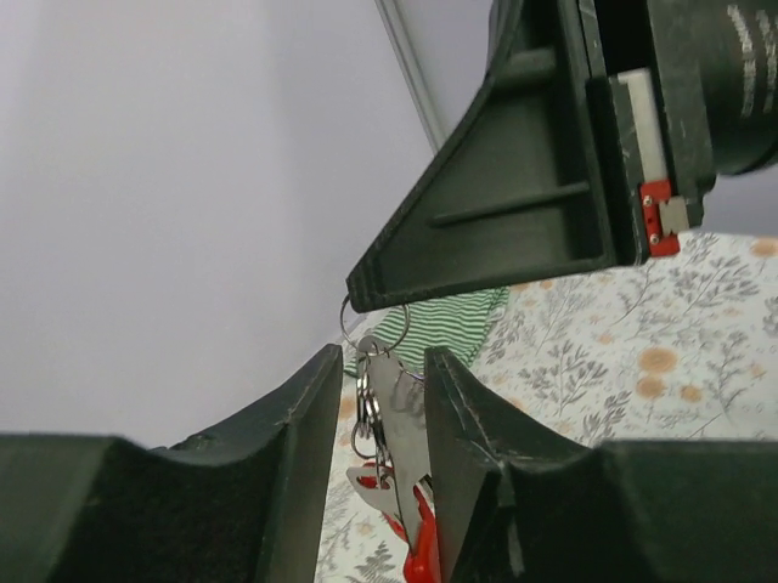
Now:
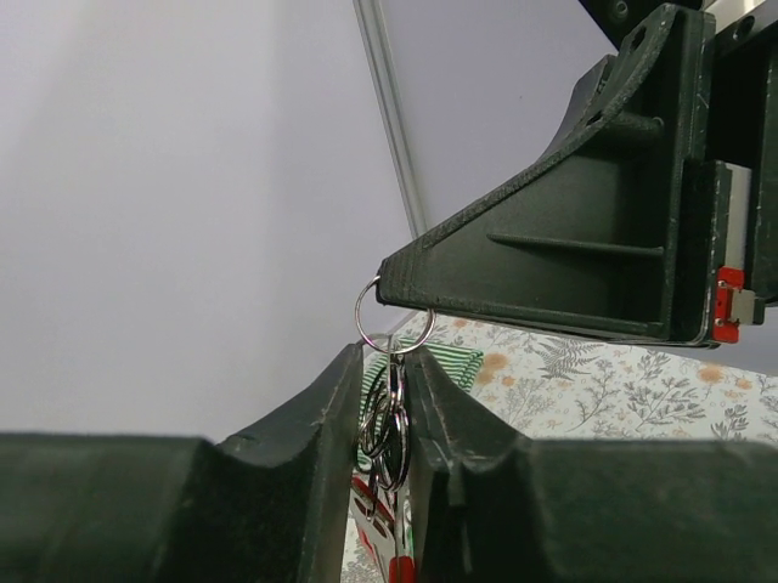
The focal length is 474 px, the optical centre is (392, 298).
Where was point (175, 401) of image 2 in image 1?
[222, 341]
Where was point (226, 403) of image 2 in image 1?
[271, 339]
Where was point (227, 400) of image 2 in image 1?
[271, 335]
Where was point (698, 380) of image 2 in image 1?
[750, 257]
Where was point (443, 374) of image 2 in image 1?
on the gripper
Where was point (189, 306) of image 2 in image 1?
[218, 248]
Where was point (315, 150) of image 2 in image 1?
[318, 70]
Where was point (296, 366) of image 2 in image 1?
[332, 296]
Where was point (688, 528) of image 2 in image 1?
on the gripper
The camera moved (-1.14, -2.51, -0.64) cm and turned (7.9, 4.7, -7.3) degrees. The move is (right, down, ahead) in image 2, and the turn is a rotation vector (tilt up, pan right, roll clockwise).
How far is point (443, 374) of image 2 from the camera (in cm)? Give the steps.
Match in image 1: it moves with the camera, so can't triangulate
Depth by eye ~ 11.6 cm
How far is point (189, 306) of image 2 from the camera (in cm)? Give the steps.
Match in image 1: (218, 248)
Lens distortion: small
Without the rotation = (218, 248) rotated by (-7.9, -4.7, 7.3) degrees = (178, 288)
Shift in y = 288 - 306 = -18 px
Pixels from centre = 288 - 298 = -10 px
Depth = (focal length * move down - pixels from centre * move ahead) / shift = (474 * (-2.51) - (-10) * (-0.64)) / (-18) = (-1189.74 - 6.4) / (-18) = -1196.14 / (-18) = 66.5 cm
